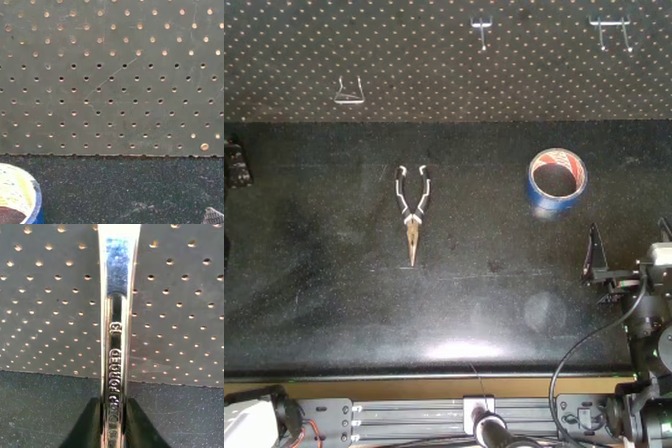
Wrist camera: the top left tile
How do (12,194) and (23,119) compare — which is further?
(23,119)

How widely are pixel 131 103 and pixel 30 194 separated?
15.0cm

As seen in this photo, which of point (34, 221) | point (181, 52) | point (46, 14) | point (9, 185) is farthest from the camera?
point (181, 52)

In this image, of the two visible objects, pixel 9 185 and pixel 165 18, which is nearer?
pixel 9 185

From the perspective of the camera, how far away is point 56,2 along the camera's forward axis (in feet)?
0.999

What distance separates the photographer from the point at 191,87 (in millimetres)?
347

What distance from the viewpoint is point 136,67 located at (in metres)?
0.334

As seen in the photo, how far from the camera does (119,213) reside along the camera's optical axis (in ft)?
0.972

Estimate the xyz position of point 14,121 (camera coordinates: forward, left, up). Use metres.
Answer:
(0.345, 0.108, -0.011)

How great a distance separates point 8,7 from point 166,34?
0.157 m

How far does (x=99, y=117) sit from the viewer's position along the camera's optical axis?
35.0 centimetres

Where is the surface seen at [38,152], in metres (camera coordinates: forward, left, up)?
(0.361, 0.085, -0.047)

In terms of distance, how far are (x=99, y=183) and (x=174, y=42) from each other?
0.521ft

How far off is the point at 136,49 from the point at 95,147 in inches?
4.55

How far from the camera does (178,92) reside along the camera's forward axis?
0.347 meters

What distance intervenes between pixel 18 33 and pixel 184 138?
0.209 meters

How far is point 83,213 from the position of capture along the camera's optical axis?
0.293 meters

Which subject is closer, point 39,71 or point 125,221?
point 125,221

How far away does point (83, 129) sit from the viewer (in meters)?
0.354

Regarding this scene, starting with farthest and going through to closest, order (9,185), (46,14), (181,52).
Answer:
(181,52)
(46,14)
(9,185)

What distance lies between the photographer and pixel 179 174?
35.0 cm

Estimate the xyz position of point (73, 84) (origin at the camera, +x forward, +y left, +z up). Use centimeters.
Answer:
(33.5, 4.1, 2.9)

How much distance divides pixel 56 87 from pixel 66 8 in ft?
0.264
